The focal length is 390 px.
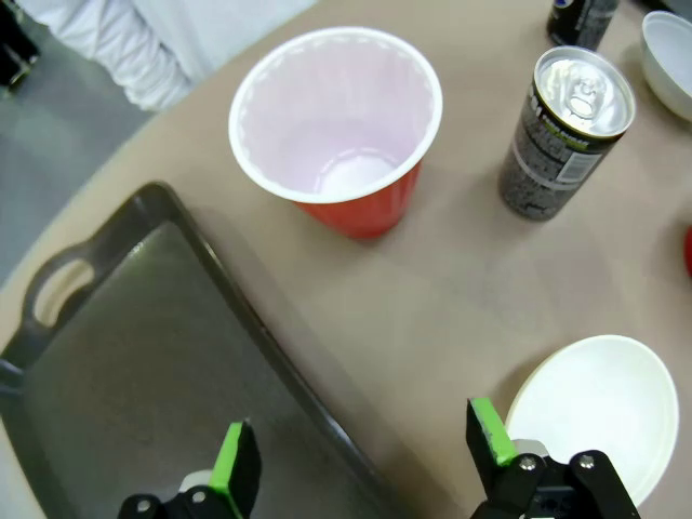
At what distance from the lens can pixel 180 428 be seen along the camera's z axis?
0.803 ft

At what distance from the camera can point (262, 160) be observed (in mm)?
180

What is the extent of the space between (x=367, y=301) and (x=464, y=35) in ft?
0.780

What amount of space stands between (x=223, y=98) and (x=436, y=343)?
0.845 feet

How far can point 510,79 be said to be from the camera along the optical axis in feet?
0.877

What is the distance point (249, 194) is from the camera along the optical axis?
277 mm

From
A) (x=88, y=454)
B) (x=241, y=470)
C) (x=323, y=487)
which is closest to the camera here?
(x=241, y=470)

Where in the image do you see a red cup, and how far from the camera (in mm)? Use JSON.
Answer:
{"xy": [337, 123], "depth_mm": 235}

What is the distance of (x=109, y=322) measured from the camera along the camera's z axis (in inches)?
10.74

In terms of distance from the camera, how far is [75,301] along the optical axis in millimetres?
280

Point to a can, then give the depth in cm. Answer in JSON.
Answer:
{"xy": [564, 134], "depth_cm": 14.3}

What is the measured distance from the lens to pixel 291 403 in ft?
0.780

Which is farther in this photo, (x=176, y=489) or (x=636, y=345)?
(x=176, y=489)

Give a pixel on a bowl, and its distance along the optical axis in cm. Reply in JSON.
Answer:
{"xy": [600, 406], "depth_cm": 17.7}

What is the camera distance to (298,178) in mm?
236

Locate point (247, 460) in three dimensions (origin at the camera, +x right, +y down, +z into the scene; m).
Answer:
(-0.032, 0.064, 0.115)

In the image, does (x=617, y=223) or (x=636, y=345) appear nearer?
(x=636, y=345)

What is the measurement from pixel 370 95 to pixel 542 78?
99 mm

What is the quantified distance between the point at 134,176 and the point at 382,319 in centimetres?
24.0

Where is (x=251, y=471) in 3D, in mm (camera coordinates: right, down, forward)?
(-32, 70, 117)
